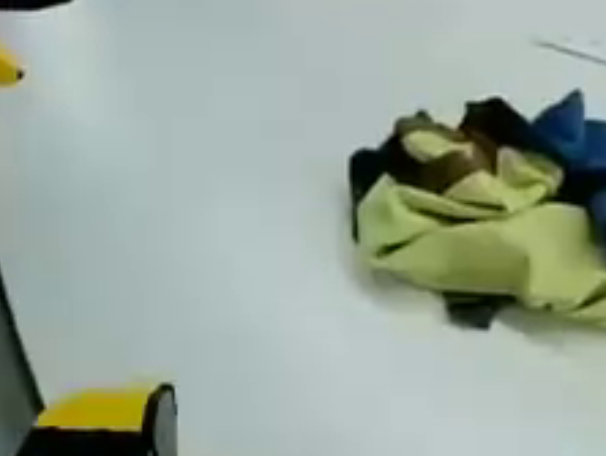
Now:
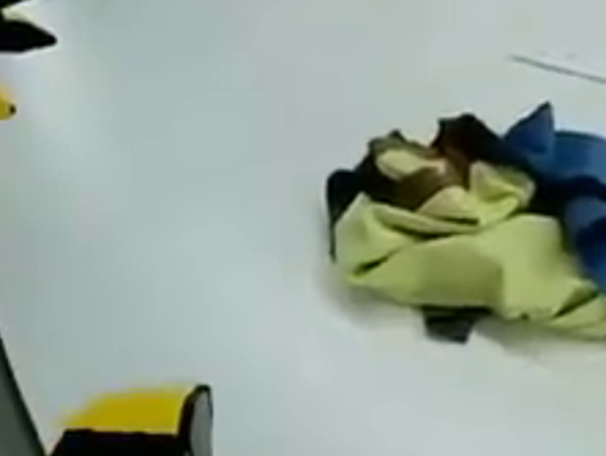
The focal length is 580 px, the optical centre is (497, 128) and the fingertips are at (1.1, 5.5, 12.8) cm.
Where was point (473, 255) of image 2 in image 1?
[500, 242]
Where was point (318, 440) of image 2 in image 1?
[334, 426]
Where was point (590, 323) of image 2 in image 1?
out of view
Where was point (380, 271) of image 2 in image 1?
[403, 254]
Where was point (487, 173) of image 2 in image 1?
[515, 159]
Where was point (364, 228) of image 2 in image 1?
[388, 209]
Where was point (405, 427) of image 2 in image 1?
[424, 414]
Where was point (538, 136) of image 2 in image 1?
[569, 124]
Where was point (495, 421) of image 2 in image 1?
[516, 412]
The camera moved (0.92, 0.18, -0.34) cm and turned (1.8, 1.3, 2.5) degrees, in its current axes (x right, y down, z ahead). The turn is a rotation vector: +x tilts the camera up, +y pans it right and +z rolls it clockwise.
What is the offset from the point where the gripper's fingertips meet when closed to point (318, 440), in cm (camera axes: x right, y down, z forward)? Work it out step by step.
Match in image 1: (334, 426)
Lens distortion: too large to triangulate
Depth by eye ~ 22.2 cm
Right of the camera ~ -8.0 cm
Down from the camera ~ 13.9 cm
Offset = (right, down, depth) - fingertips = (-8.0, 13.9, 22.2) - (1.1, 5.5, 12.8) = (-9.1, 8.4, 9.4) cm
Is that point where the fingertips would close? no
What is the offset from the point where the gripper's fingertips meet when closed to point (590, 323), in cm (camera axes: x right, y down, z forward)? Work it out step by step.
Match in image 1: out of view, so can't triangulate
Depth by eye ~ 27.9 cm
Right of the camera ~ 4.7 cm
Down from the camera ~ 9.9 cm
Offset = (right, down, depth) - fingertips = (4.7, 9.9, 27.9) - (1.1, 5.5, 12.8) = (3.6, 4.4, 15.1) cm
Is that point where the fingertips would close? no
